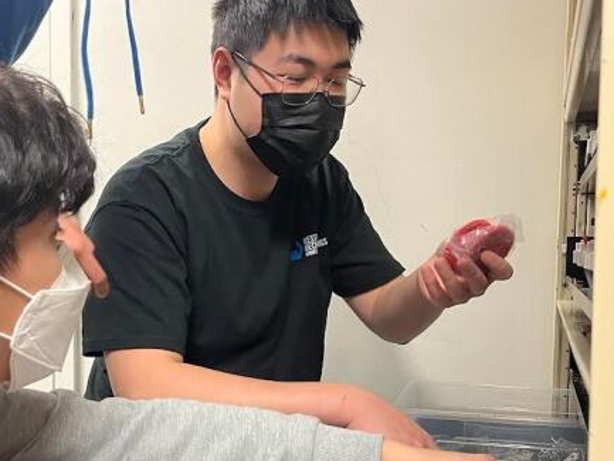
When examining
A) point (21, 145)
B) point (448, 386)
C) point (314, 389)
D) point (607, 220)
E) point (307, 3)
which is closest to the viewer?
point (607, 220)

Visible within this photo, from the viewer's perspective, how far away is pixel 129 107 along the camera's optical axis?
204 centimetres

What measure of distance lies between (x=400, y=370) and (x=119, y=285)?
2.99ft

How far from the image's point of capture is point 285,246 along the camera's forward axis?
1.38 metres

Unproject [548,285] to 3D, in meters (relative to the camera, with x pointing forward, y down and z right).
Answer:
(1.81, 0.12, 0.49)

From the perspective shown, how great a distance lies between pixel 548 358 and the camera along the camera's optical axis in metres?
1.82

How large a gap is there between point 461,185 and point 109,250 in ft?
2.99

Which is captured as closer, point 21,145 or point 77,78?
point 21,145

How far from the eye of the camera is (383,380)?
6.25 feet

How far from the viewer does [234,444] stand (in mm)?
879

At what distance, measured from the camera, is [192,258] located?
1.25 meters

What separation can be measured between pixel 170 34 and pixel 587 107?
3.04ft

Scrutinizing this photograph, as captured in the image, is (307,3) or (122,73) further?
(122,73)

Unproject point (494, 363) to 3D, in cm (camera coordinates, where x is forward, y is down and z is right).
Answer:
(185, 28, 39)

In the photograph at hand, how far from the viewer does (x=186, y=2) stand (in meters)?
1.99

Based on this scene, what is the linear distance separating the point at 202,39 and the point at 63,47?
342 mm

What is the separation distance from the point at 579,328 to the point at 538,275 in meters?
0.49

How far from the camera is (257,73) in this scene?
126 centimetres

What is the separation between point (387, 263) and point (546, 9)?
65 centimetres

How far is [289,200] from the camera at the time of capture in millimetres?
1410

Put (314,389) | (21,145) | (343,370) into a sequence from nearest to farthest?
(21,145)
(314,389)
(343,370)

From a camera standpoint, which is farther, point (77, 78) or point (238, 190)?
point (77, 78)

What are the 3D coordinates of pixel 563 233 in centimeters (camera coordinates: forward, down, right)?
(172, 1, 49)
